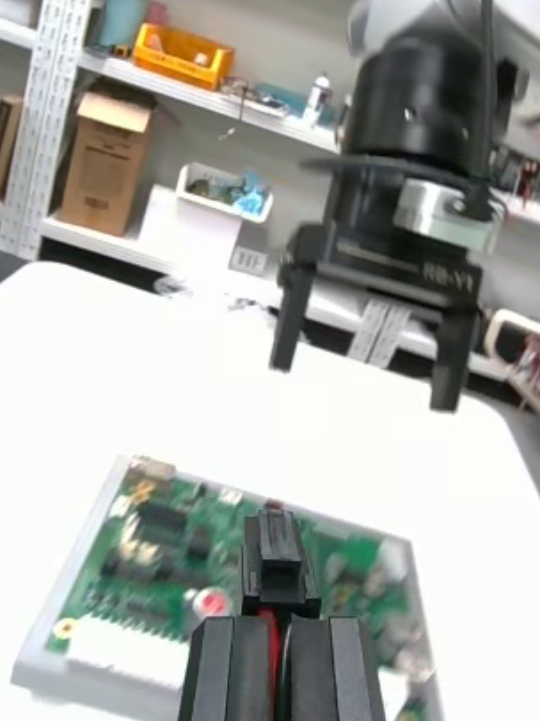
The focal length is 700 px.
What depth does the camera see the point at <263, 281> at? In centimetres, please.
It's roughly 271.4 centimetres from the lens.
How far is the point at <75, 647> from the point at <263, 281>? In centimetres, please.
Roughly 244.9 centimetres.
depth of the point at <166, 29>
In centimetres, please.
About 243.8 centimetres from the camera.
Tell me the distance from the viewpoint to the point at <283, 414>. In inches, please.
Roughly 33.3 inches from the viewpoint.
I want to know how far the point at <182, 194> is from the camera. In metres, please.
Maybe 2.504 metres.
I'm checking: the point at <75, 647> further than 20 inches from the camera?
no
